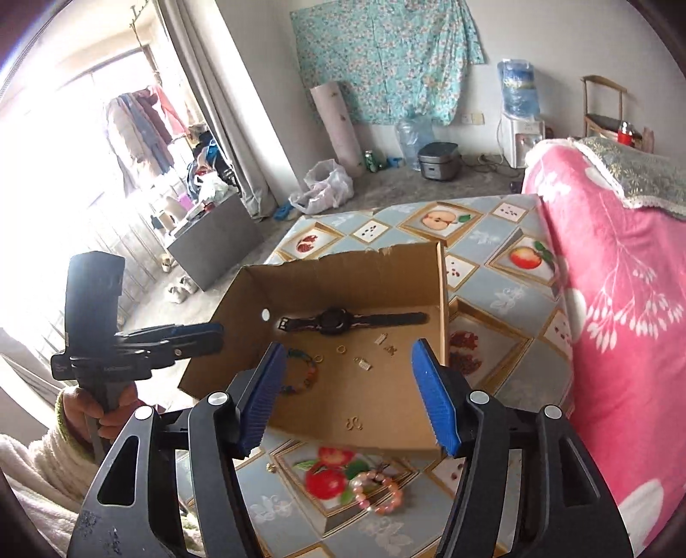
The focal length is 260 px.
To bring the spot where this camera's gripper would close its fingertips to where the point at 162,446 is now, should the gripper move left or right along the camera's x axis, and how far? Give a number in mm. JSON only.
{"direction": "left", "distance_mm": 60}

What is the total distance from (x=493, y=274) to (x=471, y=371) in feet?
0.524

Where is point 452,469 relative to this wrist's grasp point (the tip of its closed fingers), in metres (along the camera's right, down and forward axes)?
(0.104, 0.156, 0.077)

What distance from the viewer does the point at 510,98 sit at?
1108 mm

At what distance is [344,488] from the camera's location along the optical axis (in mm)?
226

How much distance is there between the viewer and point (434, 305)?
0.360m

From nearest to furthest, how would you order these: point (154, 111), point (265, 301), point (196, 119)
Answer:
point (265, 301), point (154, 111), point (196, 119)

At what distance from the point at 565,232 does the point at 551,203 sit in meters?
0.106

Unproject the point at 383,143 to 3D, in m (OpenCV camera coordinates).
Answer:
(0.257, -1.085, 1.853)

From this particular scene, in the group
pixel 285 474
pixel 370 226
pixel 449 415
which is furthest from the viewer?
pixel 370 226

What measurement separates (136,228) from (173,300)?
3.166ft

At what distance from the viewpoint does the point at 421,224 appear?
50.3 cm

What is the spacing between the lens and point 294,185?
1.759 meters

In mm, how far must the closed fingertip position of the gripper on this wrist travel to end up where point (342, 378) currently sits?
218

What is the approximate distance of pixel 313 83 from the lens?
1.602 metres

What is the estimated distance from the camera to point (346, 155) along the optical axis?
180.8cm

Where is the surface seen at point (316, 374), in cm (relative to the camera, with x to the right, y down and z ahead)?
(-4.7, 12.5, 34.4)

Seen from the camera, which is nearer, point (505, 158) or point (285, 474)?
point (285, 474)

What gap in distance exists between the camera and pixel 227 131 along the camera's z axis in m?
1.444

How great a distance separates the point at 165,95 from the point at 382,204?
80.25 inches

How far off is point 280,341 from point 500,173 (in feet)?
5.613

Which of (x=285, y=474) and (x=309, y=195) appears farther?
(x=309, y=195)

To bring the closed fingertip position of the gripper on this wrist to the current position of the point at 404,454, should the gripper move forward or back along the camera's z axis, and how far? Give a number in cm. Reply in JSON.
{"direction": "forward", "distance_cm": 10.8}

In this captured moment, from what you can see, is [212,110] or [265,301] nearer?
[265,301]

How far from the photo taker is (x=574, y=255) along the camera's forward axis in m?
0.323

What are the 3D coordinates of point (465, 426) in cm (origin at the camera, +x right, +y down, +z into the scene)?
(3.5, 4.3, 6.5)
